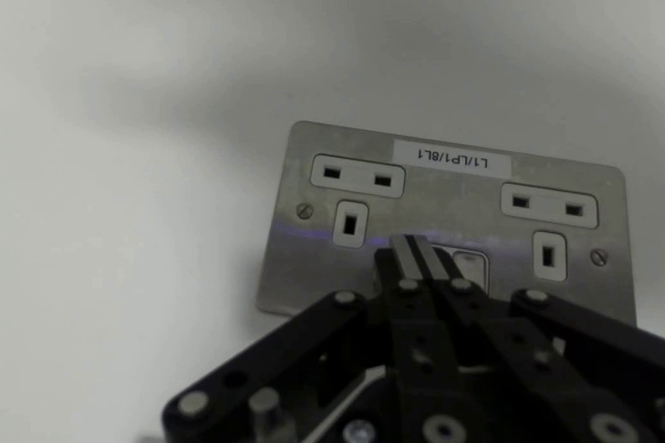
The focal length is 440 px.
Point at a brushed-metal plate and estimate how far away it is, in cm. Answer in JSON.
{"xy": [450, 201], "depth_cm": 18.6}
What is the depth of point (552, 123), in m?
0.202
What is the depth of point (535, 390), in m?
0.079
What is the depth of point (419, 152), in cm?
19.4
